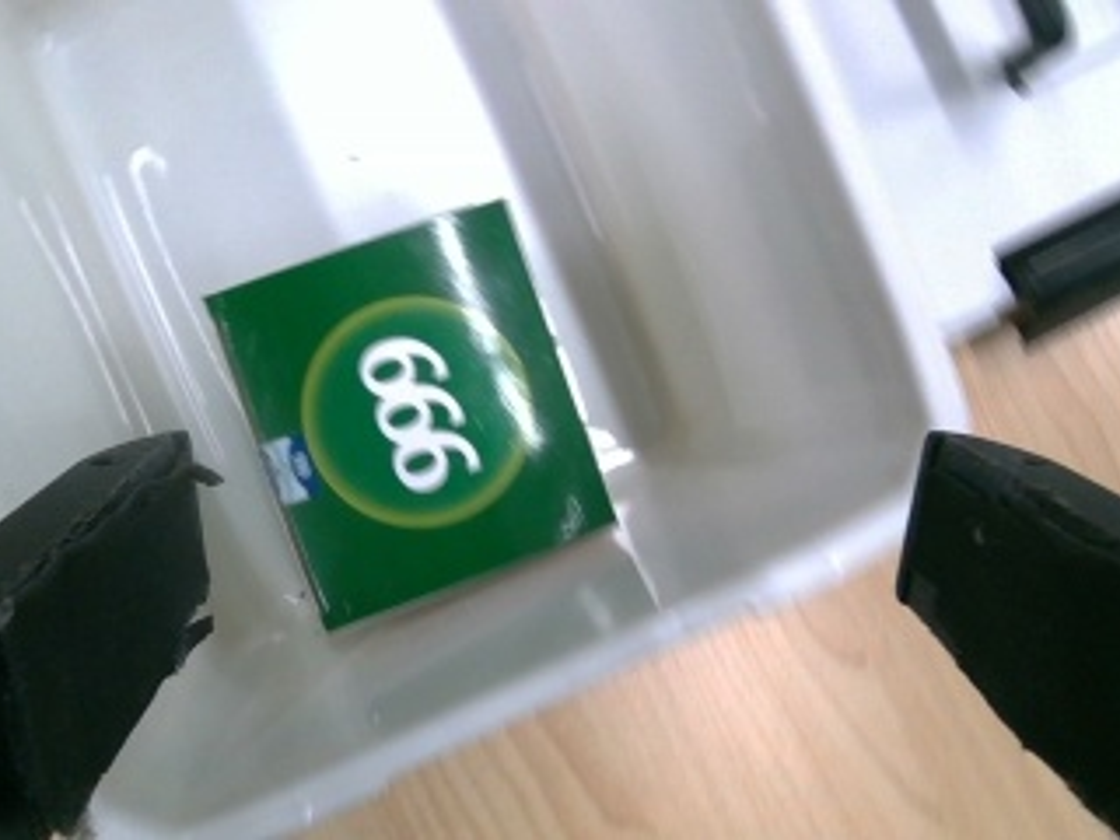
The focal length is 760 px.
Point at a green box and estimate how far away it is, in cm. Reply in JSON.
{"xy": [390, 344], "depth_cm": 19.8}
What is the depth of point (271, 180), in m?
0.249
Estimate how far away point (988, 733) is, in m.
0.271
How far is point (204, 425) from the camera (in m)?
0.248
